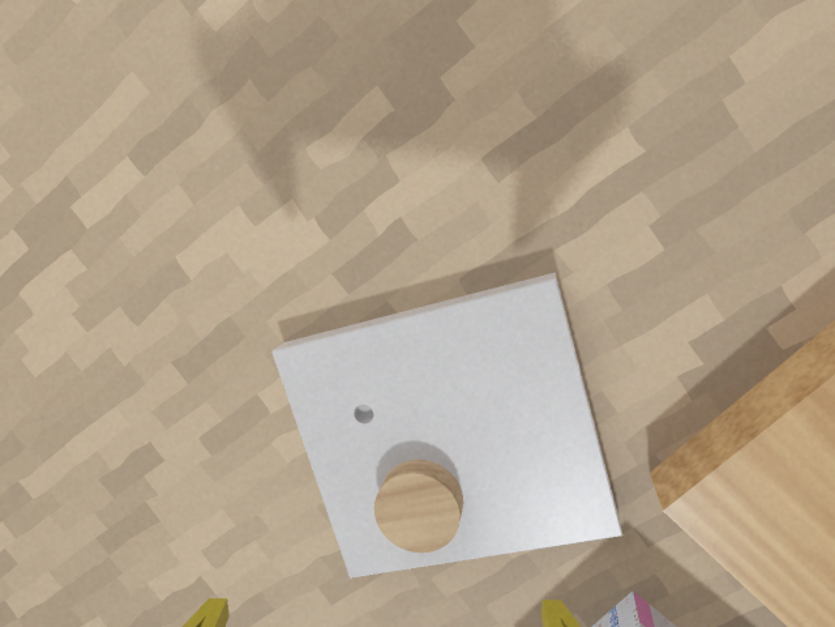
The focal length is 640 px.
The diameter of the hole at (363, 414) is 0.7 centimetres.
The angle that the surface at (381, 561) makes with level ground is 0°.
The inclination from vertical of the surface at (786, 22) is 90°.
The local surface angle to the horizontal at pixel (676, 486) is 90°.
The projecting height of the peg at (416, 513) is 1.1 centimetres.
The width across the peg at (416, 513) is 3.0 centimetres.
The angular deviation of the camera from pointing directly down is 17°.
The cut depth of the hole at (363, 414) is 0.4 centimetres.
